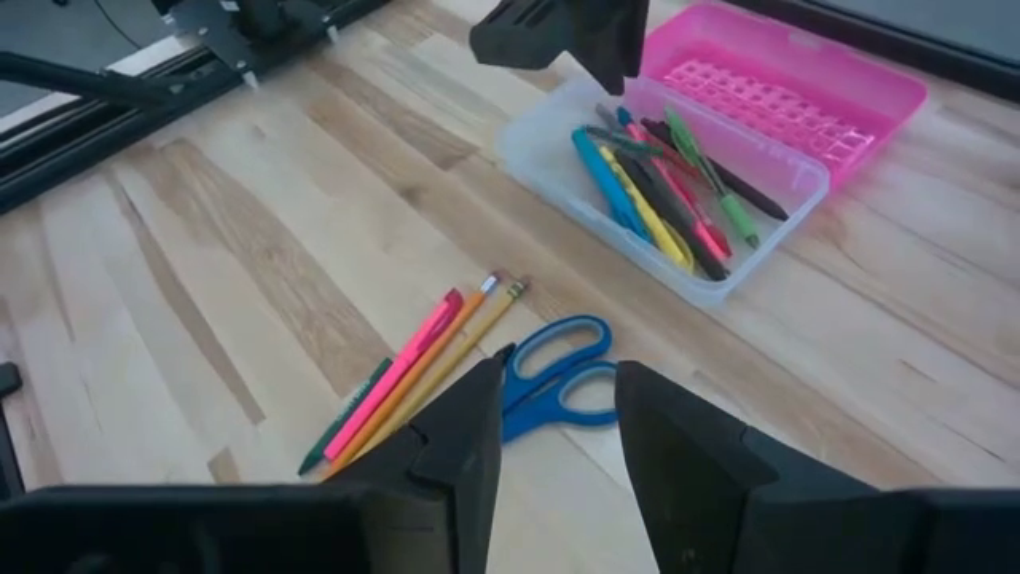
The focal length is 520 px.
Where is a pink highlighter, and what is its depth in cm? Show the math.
Location: (440, 318)
Edge pixels: (327, 458), (460, 293)
Apparent span = √((460 - 327)² + (458 - 293)²) = 212 px
Real span ≈ 13.6 cm
Distance from the camera = focal length · real span / apparent span = 520 · 13.6 / 212 = 33.4 cm
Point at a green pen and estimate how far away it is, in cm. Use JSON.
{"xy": [681, 134], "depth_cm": 39.9}
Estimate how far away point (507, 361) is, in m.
0.335
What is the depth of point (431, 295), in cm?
37.7
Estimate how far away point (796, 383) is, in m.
0.308
